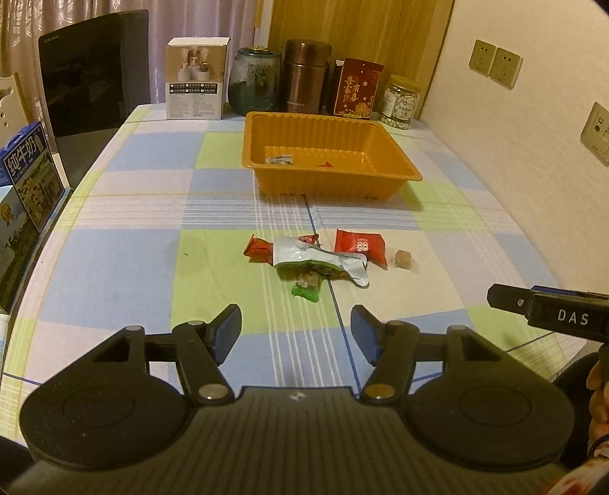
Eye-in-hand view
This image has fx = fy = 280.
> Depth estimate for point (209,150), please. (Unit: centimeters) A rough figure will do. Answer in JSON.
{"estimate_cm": 49}
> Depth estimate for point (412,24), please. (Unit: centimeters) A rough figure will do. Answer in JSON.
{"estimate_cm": 58}
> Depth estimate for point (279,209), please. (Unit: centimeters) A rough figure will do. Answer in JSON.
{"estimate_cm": 41}
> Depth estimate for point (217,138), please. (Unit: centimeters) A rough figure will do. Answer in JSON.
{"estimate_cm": 53}
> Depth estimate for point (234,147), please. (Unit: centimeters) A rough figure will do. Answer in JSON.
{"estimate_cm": 51}
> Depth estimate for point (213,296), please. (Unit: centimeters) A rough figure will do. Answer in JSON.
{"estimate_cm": 29}
